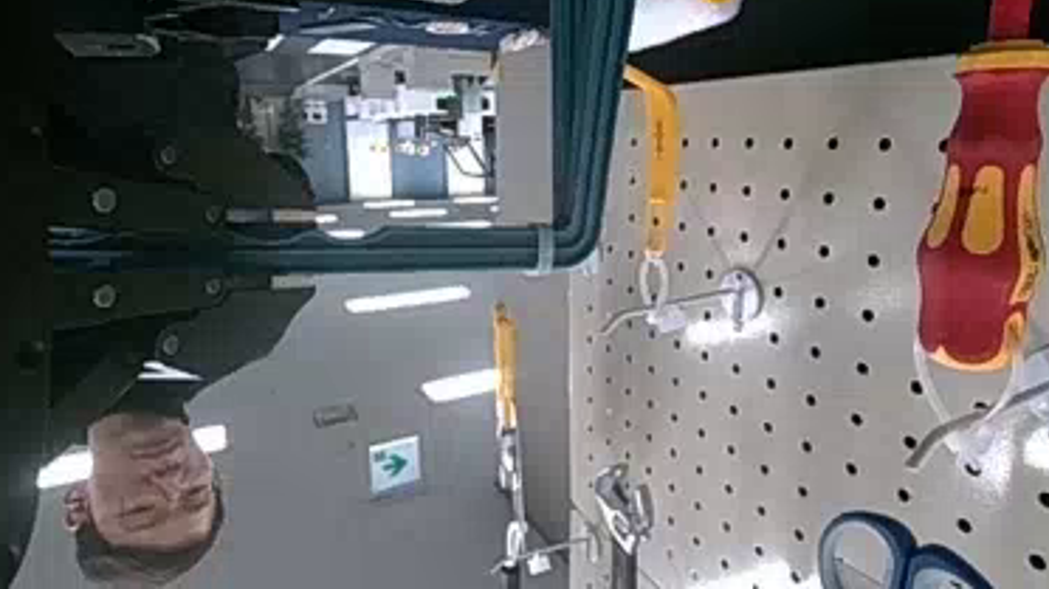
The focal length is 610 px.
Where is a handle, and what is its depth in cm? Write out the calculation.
Pixel: (982, 257)
Opposite edges: (975, 367), (993, 47)
Size in the image = sqrt((993 - 975)**2 + (367 - 47)**2) = 321 px
Actual size ~ 9.6 cm
Distance from the camera = focal length * actual size / size in the image = 610 * 9.6 / 321 = 18.2 cm
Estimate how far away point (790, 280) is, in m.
0.36
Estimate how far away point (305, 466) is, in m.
3.09
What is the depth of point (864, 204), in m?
0.32
